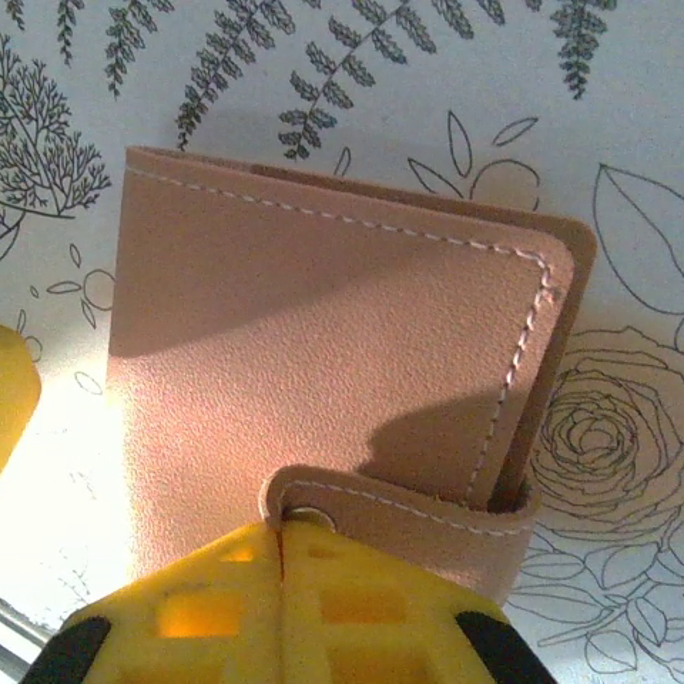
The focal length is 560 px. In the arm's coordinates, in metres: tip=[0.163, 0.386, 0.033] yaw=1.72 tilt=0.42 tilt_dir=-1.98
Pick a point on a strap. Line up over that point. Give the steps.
Strap: pixel (413, 513)
Where the gripper would land: (319, 493)
Error right in the image ~ 0.022 m
Error up in the image ~ 0.010 m (as if seen from straight overhead; perspective puts the point's pixel below the landing spot)
Image right, in the arm's axes = (cos(yaw), sin(yaw)) = (cos(1.72), sin(1.72)) = (-0.149, 0.989)
Image up, in the arm's axes = (-sin(yaw), cos(yaw)) = (-0.989, -0.149)
Move = error right * image right + error up * image up = 0.022 * (-0.149, 0.989) + 0.010 * (-0.989, -0.149) = (-0.013, 0.020) m
Target = tip + move = (0.163, 0.386) + (-0.013, 0.020) = (0.150, 0.406) m
Distance to move = sqrt((-0.013)**2 + 0.020**2) = 0.024 m
Lined up to begin with (within 0.02 m)? 0.024 >= 0.02, so no
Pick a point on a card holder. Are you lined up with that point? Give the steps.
Card holder: pixel (328, 356)
Where the gripper would land: (319, 493)
Error right in the image ~ 0.007 m
Error up in the image ~ 0.033 m
Image right, in the arm's axes = (cos(yaw), sin(yaw)) = (cos(1.72), sin(1.72)) = (-0.149, 0.989)
Image up, in the arm's axes = (-sin(yaw), cos(yaw)) = (-0.989, -0.149)
Move = error right * image right + error up * image up = 0.007 * (-0.149, 0.989) + 0.033 * (-0.989, -0.149) = (-0.034, 0.002) m
Target = tip + move = (0.163, 0.386) + (-0.034, 0.002) = (0.129, 0.388) m
Distance to move = sqrt((-0.034)**2 + 0.002**2) = 0.034 m
Lined up (within 0.02 m)? 0.034 >= 0.02, so no
